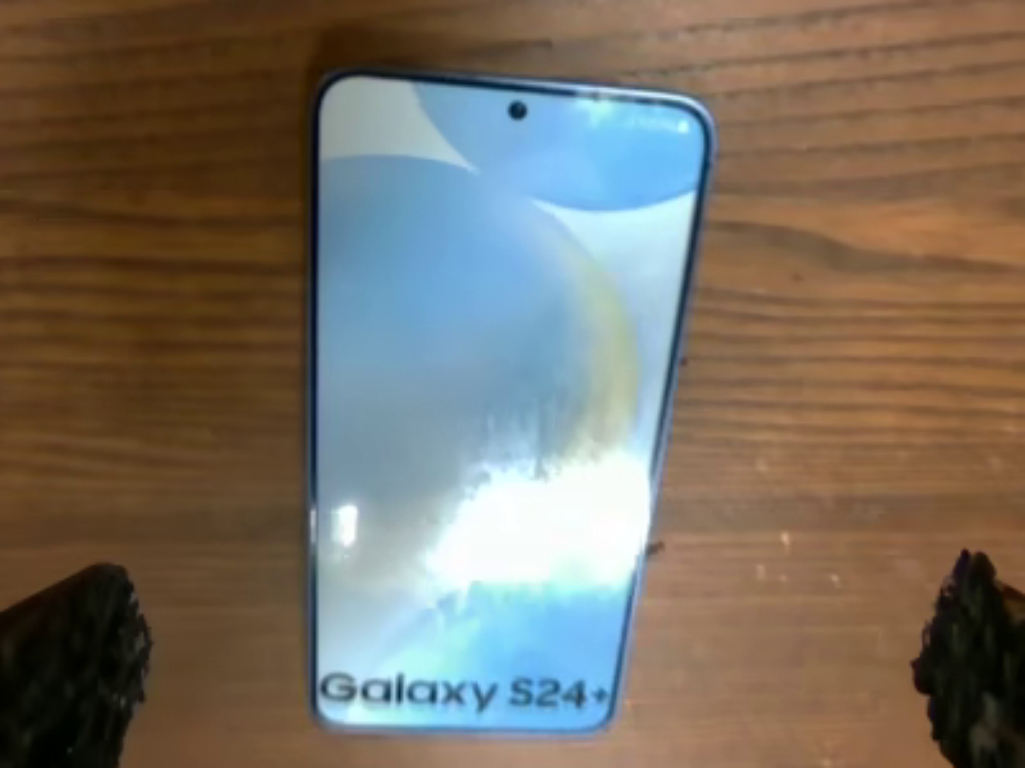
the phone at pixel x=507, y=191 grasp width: 0.073 m
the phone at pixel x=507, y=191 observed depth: 0.154 m
